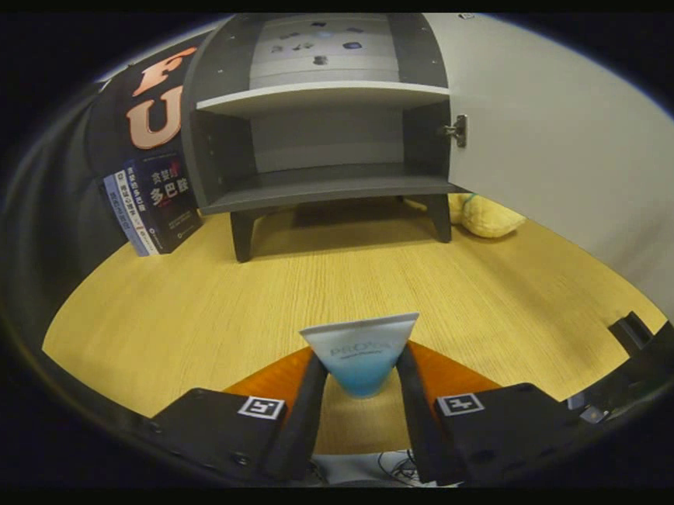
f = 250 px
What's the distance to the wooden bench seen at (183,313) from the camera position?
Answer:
12.7 in
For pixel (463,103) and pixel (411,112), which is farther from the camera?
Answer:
Pixel (411,112)
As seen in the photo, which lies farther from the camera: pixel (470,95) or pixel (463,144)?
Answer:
Pixel (463,144)
